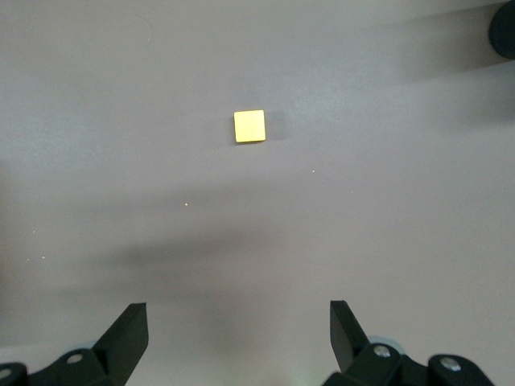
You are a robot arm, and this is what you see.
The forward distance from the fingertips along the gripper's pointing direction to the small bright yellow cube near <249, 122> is 37 cm.
